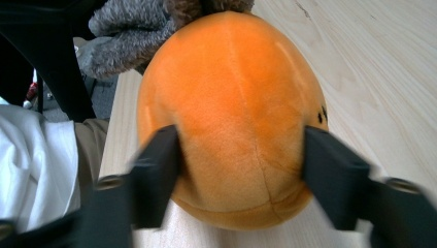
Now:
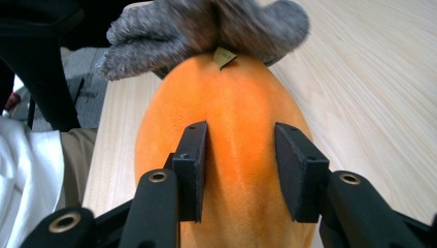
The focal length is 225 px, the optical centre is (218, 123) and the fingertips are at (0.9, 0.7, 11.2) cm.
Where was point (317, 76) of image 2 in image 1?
[349, 61]
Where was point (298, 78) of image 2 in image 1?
[326, 62]
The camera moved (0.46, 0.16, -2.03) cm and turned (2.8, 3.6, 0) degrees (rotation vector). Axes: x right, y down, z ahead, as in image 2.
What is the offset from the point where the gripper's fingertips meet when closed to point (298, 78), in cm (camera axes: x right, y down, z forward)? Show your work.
In image 1: (326, 62)
Lens distortion: small
Corrected for the turn = (326, 62) rotated by (-2.8, -3.6, 0) degrees = (308, 75)
Parallax in x = 308 - 298 = 10 px
Pixels from centre = 308 - 218 = 90 px
Depth = (focal length * move right - pixels from centre * move ahead) / parallax = (225 * 0.46 - 90 * (-2.03)) / 10 = (103.5 - (-182.7)) / 10 = 286.2 / 10 = 28.6 cm
Right of the camera ≈ 10.3 cm
Down from the camera ≈ -5.9 cm
From the fingertips = (right, down, depth) - fingertips = (10.3, -5.9, 28.6) - (0.9, 0.7, 11.2) = (9.4, -6.6, 17.4) cm
Between the fingers? no
